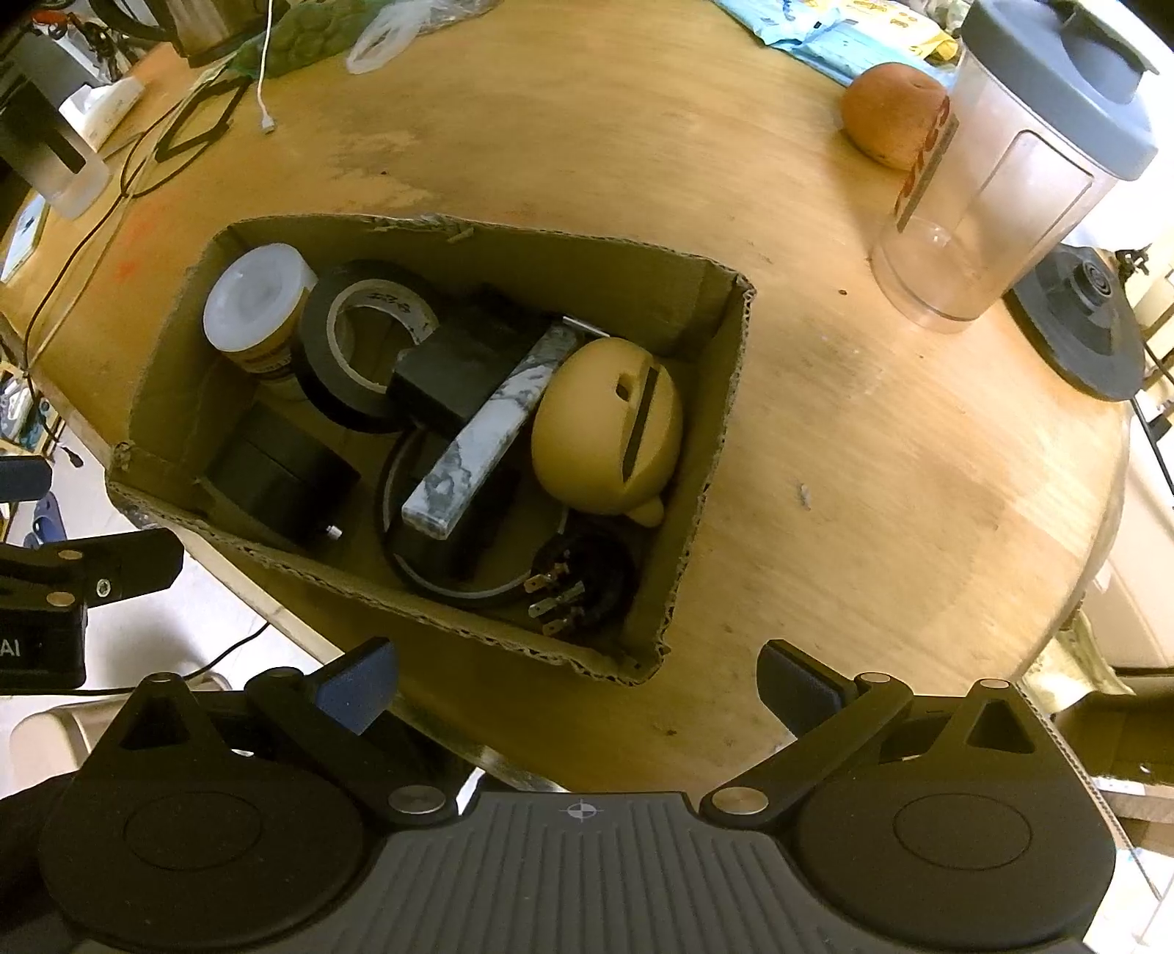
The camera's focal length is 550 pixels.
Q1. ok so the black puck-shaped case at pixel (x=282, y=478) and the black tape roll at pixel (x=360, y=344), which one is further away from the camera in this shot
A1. the black tape roll

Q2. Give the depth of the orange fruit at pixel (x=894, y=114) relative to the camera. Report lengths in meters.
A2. 0.226 m

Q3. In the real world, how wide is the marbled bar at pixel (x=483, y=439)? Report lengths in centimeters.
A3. 1.6 cm

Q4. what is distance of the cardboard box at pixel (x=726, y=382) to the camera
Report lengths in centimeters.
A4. 16.1 cm

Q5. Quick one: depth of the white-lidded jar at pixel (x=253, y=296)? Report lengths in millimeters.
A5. 192 mm

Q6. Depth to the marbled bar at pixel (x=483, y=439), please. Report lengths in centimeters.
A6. 18.0 cm

